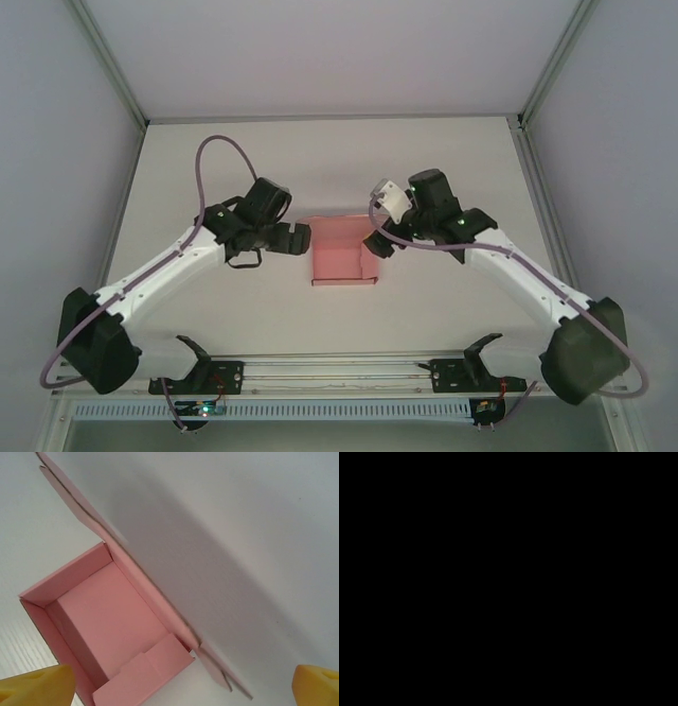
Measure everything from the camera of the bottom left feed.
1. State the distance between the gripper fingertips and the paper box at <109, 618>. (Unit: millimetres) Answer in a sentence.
The paper box at <109, 618> lies roughly 184 millimetres from the fingertips.
